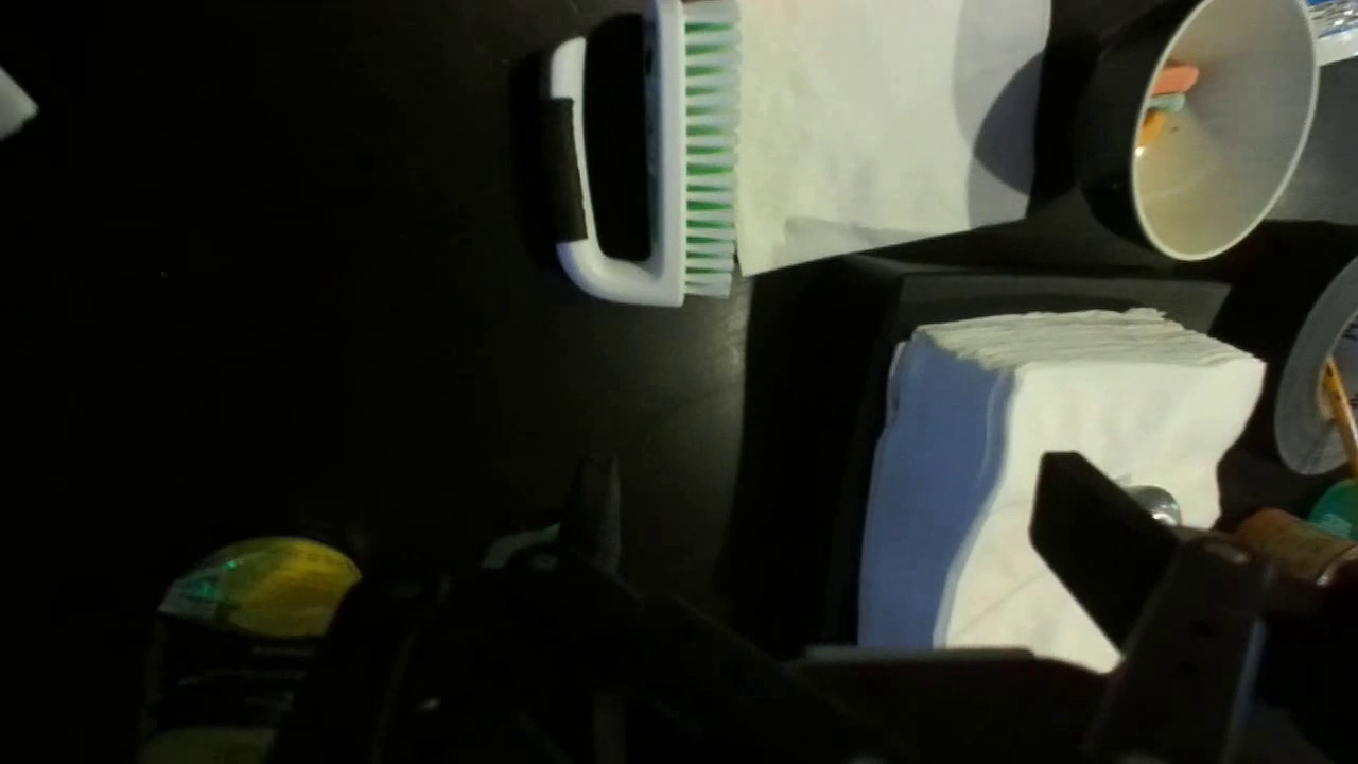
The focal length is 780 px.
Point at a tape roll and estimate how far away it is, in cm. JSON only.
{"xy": [1289, 314], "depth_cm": 45.1}
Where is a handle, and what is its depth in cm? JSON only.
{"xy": [615, 279], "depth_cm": 27.7}
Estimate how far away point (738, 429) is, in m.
0.350
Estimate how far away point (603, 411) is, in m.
0.319
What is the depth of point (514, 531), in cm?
31.9
